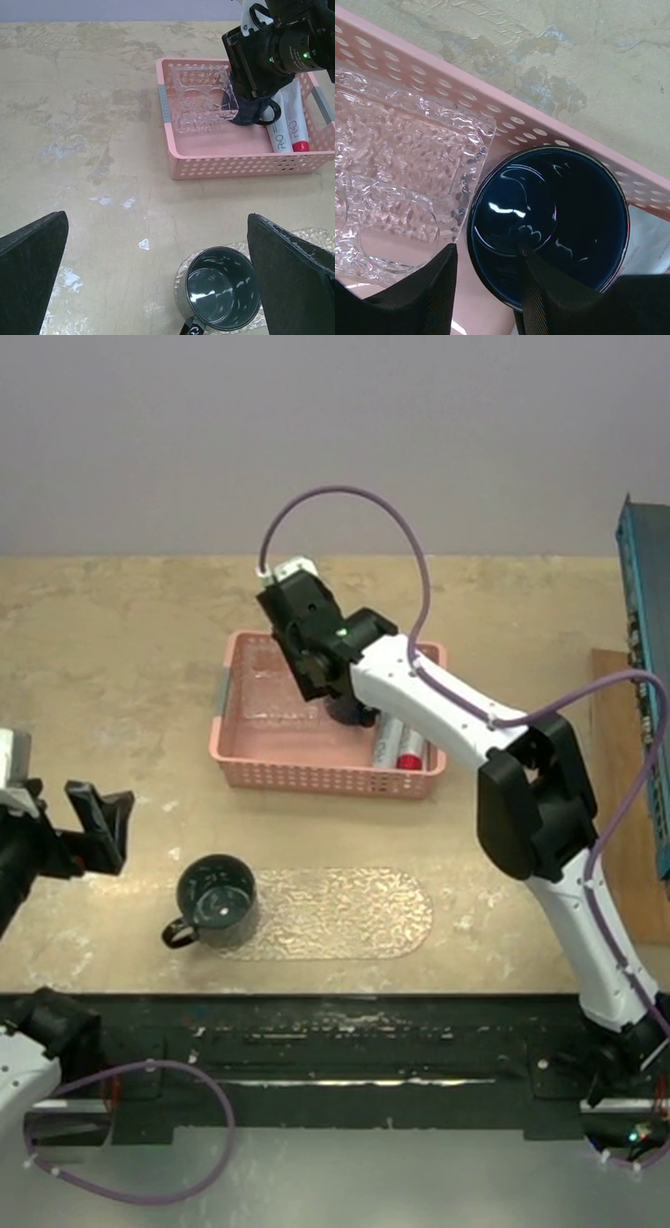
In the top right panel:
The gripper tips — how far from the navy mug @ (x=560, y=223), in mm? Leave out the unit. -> 89
